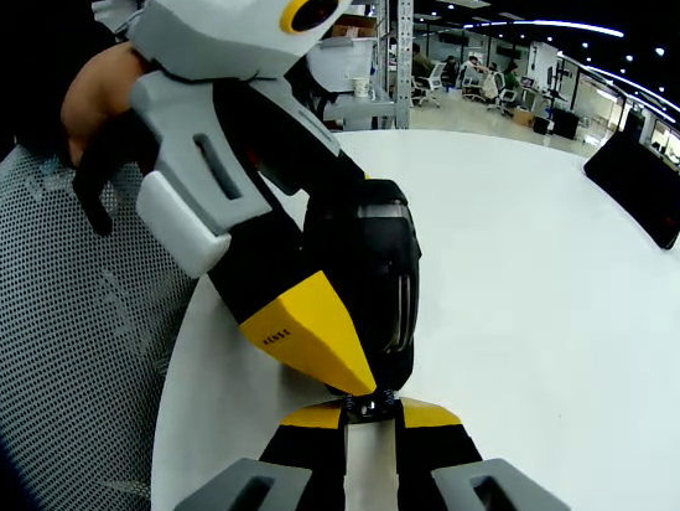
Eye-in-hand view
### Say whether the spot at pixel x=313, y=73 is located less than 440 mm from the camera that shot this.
no

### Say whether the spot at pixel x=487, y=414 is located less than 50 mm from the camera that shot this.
no

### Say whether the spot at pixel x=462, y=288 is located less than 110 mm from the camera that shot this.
no

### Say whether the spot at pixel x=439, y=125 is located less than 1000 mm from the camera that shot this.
no

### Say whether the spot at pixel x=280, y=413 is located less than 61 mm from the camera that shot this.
no

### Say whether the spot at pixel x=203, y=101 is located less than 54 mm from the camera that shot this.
no

